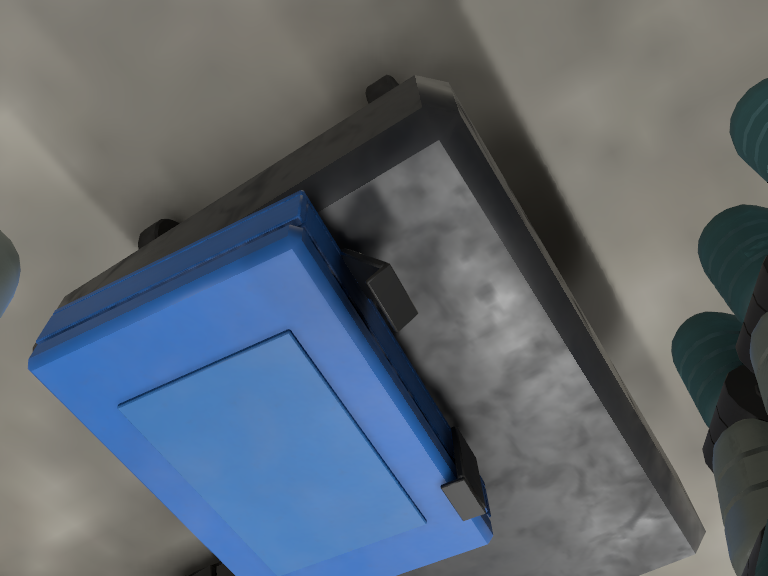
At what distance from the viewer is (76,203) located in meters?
0.607

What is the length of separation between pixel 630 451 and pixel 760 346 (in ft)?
1.206

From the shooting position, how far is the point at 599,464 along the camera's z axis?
51.1cm

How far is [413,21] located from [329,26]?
0.063m

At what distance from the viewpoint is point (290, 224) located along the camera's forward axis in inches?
14.35

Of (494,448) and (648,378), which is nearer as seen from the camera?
(494,448)

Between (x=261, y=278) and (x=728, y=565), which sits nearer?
(x=261, y=278)

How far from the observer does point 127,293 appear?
389 mm

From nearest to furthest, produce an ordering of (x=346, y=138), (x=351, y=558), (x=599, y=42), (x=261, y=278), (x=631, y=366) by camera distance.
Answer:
(x=261, y=278) → (x=346, y=138) → (x=351, y=558) → (x=599, y=42) → (x=631, y=366)

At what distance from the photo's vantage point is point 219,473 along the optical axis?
1.384 ft

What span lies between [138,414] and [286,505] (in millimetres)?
108

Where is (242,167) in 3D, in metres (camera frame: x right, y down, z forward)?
(-0.117, -0.100, 0.594)

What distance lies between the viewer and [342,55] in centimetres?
54.8

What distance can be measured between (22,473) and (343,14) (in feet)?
1.948

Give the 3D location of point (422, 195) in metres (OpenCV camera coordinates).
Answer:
(0.021, -0.051, 0.393)

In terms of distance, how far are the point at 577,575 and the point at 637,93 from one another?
390mm

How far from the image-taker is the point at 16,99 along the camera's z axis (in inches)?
21.96

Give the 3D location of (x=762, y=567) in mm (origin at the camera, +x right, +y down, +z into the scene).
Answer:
(60, 44, 113)

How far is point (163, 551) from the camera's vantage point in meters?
0.852

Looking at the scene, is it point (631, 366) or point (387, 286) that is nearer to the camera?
point (387, 286)

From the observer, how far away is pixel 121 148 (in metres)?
0.582

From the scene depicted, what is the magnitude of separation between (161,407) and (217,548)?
0.125 metres

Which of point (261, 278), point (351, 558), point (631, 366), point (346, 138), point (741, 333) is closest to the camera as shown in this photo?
point (741, 333)
